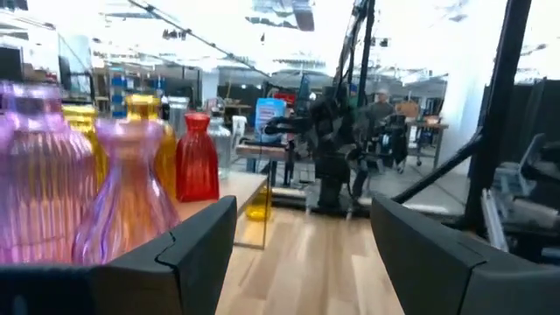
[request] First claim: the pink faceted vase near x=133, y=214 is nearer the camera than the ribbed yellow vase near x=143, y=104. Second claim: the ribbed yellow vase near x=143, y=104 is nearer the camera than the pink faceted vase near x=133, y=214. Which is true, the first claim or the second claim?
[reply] the first claim
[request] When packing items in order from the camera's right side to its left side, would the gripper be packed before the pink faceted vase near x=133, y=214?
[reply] yes
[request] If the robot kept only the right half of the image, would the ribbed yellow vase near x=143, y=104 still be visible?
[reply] no
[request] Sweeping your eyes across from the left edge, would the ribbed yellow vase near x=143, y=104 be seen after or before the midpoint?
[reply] before
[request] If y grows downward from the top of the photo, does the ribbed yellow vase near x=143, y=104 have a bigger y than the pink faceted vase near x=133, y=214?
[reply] no
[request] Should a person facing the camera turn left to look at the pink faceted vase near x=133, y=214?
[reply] no
